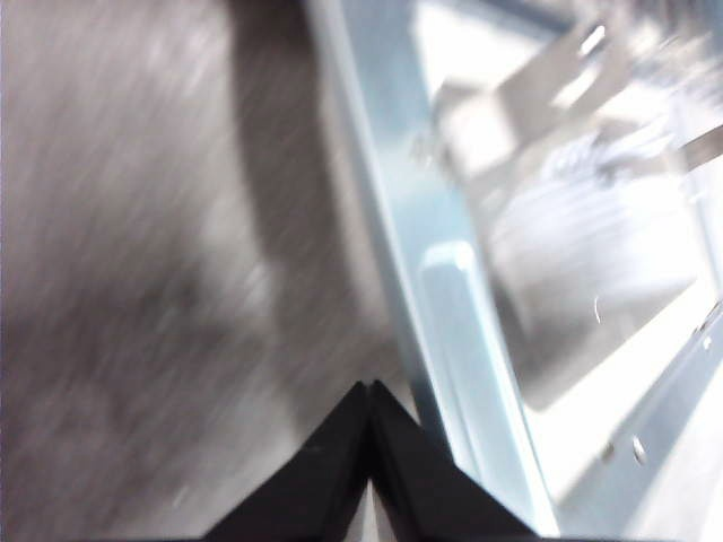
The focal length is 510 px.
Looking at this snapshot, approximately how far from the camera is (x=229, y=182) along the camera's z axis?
139mm

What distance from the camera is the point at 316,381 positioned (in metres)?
0.153

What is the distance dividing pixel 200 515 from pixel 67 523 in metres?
0.030

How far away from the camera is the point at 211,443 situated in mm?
127

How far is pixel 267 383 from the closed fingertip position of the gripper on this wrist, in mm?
34

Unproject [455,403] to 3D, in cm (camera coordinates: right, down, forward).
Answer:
(2.3, 3.6, 14.1)

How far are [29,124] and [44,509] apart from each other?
3.04 inches

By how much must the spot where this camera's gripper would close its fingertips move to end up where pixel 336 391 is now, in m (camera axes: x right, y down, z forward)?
(-0.012, 0.007, 0.035)

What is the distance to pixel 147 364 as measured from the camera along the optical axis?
11.8cm

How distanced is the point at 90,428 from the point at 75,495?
1.3 centimetres

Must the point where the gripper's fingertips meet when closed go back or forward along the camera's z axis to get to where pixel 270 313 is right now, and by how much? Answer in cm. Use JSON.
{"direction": "forward", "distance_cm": 2.1}

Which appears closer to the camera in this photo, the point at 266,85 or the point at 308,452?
the point at 308,452

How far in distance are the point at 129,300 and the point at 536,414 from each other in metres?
0.139

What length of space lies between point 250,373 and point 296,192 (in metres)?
0.055

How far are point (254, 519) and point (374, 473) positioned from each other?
0.136 ft

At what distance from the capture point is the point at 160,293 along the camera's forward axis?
0.399 ft

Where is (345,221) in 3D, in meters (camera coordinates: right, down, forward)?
(-0.008, -0.016, 0.169)

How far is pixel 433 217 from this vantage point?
0.503 feet

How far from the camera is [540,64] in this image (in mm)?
212

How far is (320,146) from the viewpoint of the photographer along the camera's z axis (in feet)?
0.539

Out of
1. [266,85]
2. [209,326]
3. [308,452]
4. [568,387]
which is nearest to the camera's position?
[308,452]

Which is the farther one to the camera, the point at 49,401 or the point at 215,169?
the point at 215,169

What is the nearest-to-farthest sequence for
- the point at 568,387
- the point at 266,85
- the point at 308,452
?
1. the point at 308,452
2. the point at 266,85
3. the point at 568,387

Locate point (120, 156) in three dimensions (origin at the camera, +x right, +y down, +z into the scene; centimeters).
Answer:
(-5.7, -2.6, 11.8)

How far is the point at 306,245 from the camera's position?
15.6cm

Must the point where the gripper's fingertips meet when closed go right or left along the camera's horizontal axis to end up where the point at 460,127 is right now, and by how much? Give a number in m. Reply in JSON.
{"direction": "right", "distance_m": 0.030}

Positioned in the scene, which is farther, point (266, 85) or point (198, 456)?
point (266, 85)
